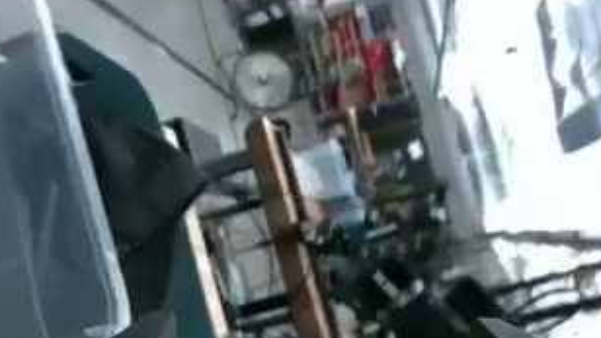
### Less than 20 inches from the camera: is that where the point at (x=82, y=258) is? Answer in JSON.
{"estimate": true}

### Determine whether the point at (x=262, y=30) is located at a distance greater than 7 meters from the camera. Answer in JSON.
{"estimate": false}

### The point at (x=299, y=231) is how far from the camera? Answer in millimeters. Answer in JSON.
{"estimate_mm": 2086}

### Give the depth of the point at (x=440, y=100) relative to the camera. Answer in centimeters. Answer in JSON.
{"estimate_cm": 499.4}

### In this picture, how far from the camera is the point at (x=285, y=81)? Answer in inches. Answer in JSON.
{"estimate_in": 185.7}

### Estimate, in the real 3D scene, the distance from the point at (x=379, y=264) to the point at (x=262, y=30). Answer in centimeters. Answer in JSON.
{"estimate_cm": 435.4}

